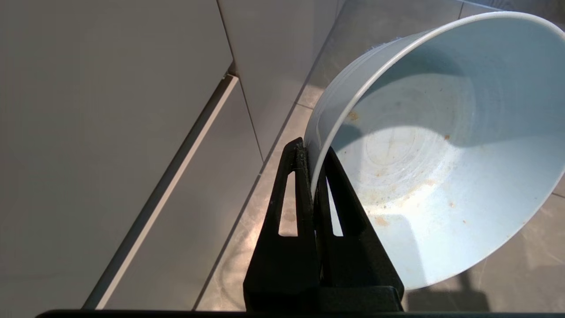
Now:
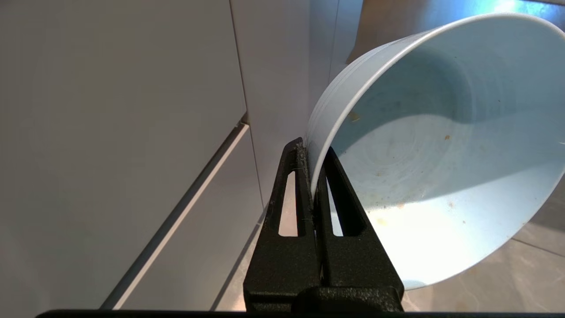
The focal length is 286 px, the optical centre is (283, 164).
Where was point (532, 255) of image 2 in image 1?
[551, 205]
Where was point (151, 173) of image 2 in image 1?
[104, 175]
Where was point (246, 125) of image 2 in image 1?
[235, 77]
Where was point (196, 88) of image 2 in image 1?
[150, 49]
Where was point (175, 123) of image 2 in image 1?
[125, 104]
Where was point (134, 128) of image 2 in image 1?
[57, 128]
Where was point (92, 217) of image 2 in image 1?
[23, 252]
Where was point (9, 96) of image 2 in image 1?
out of view
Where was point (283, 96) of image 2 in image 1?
[281, 33]
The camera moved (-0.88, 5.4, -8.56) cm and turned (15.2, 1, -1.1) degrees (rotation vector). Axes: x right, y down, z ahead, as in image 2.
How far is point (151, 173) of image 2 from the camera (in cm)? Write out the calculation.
Match in image 1: (104, 175)
Lens distortion: small
With the camera's turn undone = (104, 175) rotated by (-15.2, -1, 1.1) degrees = (88, 250)
Shift in y = 250 − 173 = 77 px
Pixels from centre = 250 − 164 = 86 px
Depth = (focal length × move down − pixels from centre × move ahead) / shift = (286 × 5.4 − 86 × (-8.56)) / 77 = (1544.4 − (-736.16)) / 77 = 2280.56 / 77 = 29.6 cm
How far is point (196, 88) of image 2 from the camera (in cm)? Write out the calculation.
Match in image 1: (150, 49)
Lens distortion: small
With the camera's turn undone = (150, 49) rotated by (-15.2, -1, 1.1) degrees = (154, 127)
Shift in x = 154 − 196 = -42 px
Pixels from centre = 154 − 283 = -129 px
Depth = (focal length × move right − pixels from centre × move ahead) / shift = (286 × (-0.88) − (-129) × (-8.56)) / (-42) = (-251.68 − 1104.24) / (-42) = -1355.92 / (-42) = 32.3 cm
